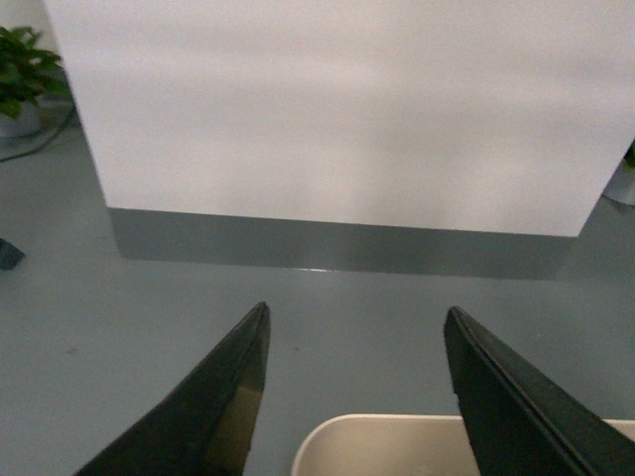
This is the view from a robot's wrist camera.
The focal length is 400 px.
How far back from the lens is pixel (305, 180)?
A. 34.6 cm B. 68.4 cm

B.

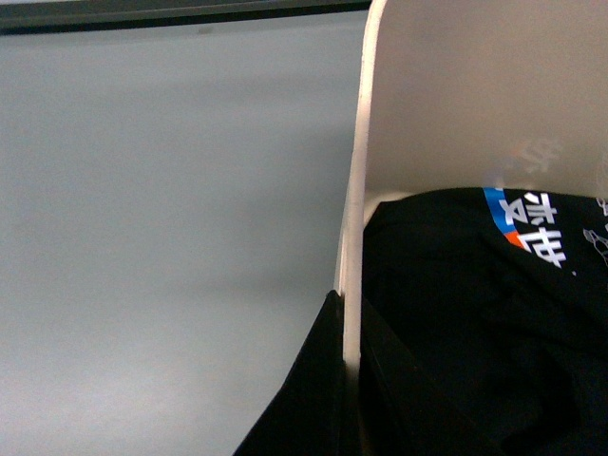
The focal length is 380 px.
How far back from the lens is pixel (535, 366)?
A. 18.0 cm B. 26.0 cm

B.

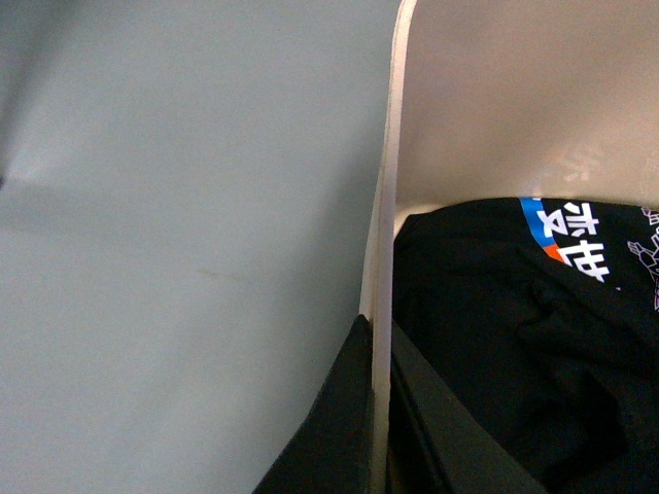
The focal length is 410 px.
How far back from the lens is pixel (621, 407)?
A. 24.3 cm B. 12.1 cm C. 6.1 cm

A.

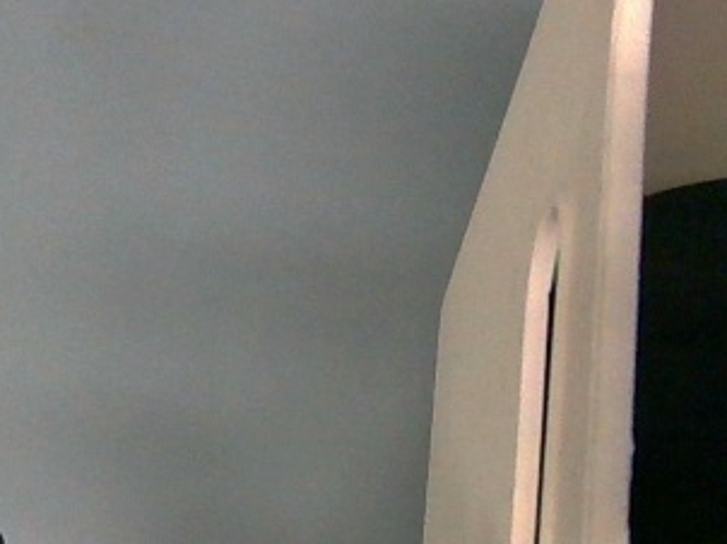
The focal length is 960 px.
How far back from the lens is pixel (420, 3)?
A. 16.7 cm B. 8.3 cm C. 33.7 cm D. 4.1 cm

C.

